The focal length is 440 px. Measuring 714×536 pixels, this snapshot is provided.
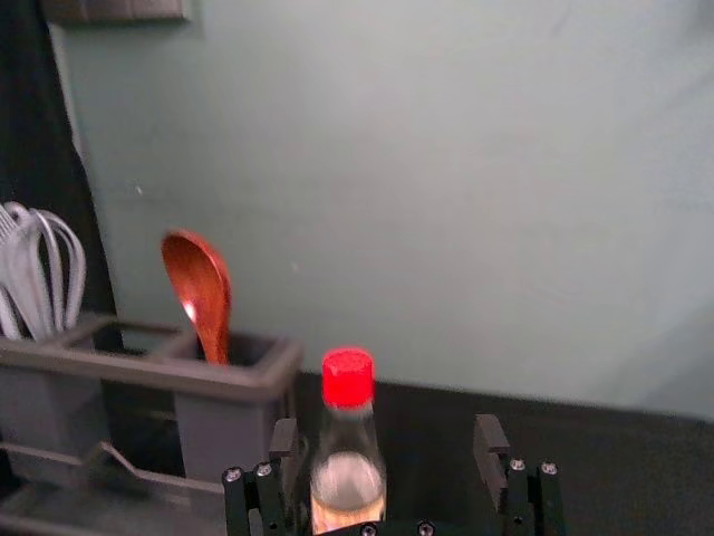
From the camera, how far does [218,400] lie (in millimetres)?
261

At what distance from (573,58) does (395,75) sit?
0.272 metres

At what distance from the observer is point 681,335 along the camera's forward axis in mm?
751

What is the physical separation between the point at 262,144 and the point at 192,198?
0.599 ft

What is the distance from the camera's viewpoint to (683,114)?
65.7cm

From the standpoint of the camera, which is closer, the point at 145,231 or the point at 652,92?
the point at 652,92

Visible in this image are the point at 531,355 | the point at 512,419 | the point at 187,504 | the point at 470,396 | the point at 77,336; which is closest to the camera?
the point at 77,336

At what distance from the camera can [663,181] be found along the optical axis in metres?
0.688

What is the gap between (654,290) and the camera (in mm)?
738

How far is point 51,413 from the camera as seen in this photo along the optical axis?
30.0 centimetres

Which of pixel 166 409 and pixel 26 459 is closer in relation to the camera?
pixel 26 459

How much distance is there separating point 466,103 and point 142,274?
0.724 metres

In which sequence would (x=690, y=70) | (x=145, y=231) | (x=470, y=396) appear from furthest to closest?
(x=145, y=231) → (x=690, y=70) → (x=470, y=396)

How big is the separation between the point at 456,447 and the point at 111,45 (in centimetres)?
87.6

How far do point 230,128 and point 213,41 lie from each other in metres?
0.146

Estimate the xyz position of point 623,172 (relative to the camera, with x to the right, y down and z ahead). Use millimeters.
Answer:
(425, -154, 695)

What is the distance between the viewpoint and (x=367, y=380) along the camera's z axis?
9.62 inches

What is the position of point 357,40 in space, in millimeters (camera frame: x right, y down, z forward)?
(2, -371, 710)

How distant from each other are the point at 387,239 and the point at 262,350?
52.7 cm

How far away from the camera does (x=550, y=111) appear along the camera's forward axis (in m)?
0.689

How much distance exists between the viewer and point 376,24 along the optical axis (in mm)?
697

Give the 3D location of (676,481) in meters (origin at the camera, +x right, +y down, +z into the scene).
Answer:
(0.286, 0.190, 0.389)
